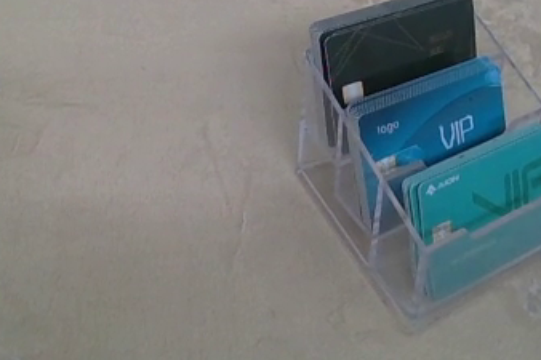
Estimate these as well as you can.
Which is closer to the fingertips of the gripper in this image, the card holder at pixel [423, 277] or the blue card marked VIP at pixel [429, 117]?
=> card holder
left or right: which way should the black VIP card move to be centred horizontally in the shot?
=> left
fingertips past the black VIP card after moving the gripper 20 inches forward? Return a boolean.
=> true
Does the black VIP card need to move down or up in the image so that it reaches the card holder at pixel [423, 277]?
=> down
